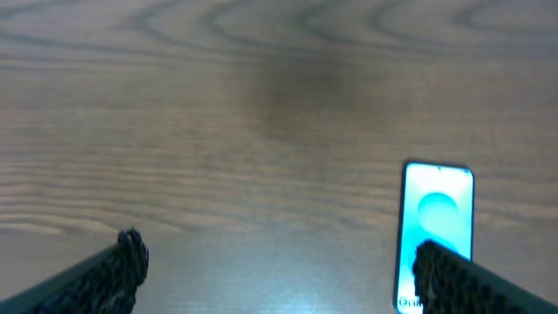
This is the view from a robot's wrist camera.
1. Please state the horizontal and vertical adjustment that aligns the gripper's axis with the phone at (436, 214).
Move the gripper 16.5 centimeters right and 11.3 centimeters down.
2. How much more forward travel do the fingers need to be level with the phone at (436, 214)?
Close to 17.1 centimeters.
